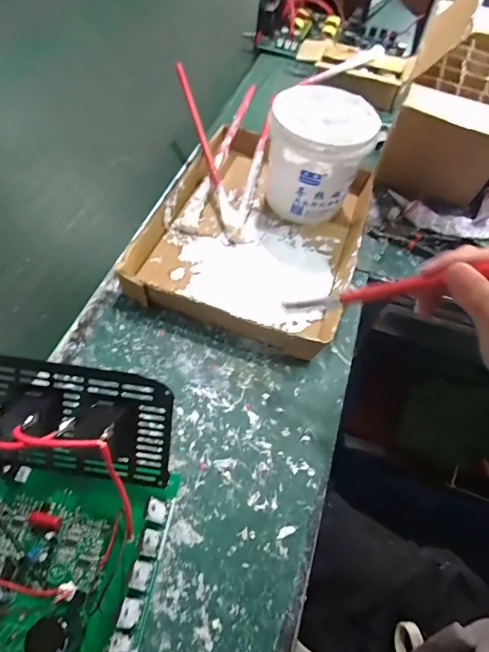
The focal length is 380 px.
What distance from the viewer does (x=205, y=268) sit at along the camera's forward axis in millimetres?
454

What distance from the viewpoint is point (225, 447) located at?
1.127ft

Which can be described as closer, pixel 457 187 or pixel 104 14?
pixel 457 187

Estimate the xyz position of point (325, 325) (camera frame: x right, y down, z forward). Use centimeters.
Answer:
(8.5, 0.0, 40.5)

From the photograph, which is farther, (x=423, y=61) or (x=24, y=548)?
(x=423, y=61)

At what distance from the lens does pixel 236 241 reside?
47.7 cm

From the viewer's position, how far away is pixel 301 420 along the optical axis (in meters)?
0.36

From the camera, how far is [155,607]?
0.913 feet

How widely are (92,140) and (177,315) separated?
5.812ft

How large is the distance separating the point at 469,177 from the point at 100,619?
622 mm

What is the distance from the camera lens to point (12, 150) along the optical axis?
1.59 metres

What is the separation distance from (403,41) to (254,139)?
0.50 m

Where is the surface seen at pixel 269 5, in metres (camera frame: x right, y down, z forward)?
(0.049, -0.628, 0.751)

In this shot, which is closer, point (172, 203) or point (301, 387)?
point (301, 387)

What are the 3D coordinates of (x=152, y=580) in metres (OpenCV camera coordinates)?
(-0.068, 0.189, 0.286)

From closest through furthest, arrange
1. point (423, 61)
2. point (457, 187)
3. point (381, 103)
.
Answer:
1. point (423, 61)
2. point (457, 187)
3. point (381, 103)

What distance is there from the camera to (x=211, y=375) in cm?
38.1

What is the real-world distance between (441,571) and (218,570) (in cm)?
29.6

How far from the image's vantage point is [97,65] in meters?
1.65

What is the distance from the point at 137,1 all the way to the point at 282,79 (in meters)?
1.29

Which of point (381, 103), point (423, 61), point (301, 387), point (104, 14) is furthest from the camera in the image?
point (104, 14)

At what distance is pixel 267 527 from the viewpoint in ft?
1.03

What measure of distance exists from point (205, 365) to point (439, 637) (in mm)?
352
